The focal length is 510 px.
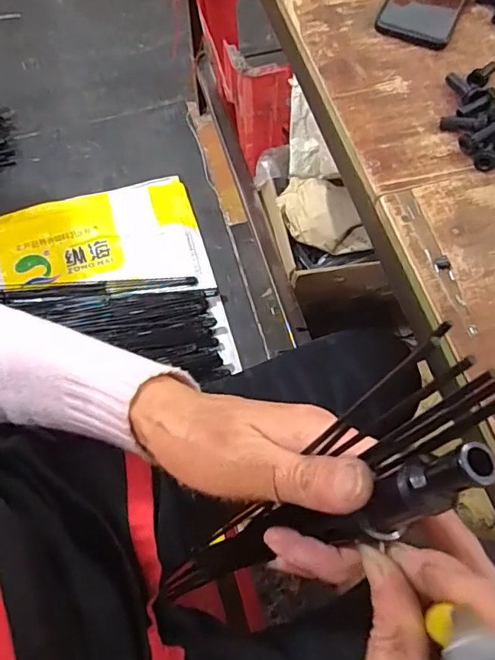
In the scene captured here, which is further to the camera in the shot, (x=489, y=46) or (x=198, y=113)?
(x=198, y=113)

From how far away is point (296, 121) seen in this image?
0.781 metres

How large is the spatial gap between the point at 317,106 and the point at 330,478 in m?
0.406

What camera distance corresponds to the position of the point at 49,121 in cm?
134.5

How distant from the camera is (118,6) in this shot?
1483 mm

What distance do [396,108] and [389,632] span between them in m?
0.421

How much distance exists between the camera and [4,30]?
146.7 cm

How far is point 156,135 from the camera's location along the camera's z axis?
1352 mm

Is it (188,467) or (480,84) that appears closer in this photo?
(188,467)

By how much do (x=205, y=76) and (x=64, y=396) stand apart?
1.156 metres

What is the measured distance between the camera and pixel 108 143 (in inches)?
52.80

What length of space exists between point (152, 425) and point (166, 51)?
1.448 m

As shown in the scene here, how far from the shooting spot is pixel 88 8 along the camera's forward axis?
1501mm

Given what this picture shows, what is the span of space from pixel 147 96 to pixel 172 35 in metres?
0.213

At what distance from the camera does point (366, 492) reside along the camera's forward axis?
18.7cm

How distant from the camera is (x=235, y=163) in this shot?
1169mm

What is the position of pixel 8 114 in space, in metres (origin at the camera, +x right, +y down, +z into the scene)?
(-0.625, -0.570, 1.295)

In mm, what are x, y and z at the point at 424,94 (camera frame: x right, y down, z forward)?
(165, -223, 463)

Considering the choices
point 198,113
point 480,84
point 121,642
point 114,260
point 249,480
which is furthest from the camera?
point 198,113

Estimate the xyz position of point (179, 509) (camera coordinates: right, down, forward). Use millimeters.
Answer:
(-63, 164, 489)

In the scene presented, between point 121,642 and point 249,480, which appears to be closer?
point 249,480

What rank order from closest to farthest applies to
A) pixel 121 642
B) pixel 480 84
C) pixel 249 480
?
pixel 249 480 < pixel 121 642 < pixel 480 84

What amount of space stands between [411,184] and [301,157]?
16.19 inches
